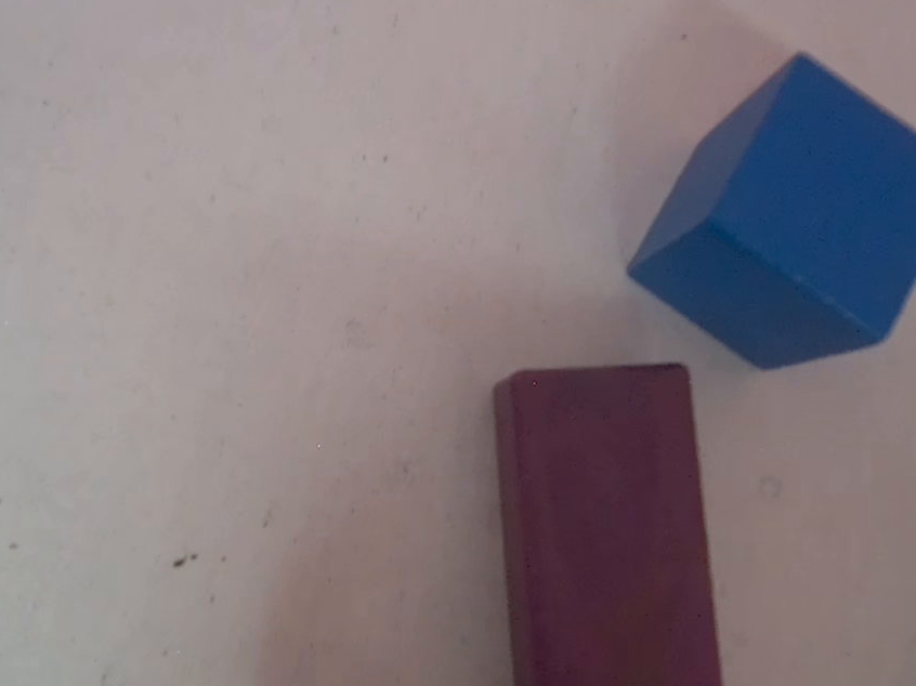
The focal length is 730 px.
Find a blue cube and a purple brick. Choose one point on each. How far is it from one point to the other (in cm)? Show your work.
Blue cube: pixel (799, 225), depth ≈ 10.6 cm
Purple brick: pixel (611, 608), depth ≈ 11.0 cm
Difference across the image ≈ 5.9 cm
Depth difference = 11.0 - 10.6 = 0.4 cm
Straight-line distance = √(difference across the image² + depth difference²) = √(5.9² + 0.4²) = 5.9 cm
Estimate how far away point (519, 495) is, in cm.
11.3
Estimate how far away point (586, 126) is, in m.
0.137
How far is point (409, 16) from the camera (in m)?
0.138
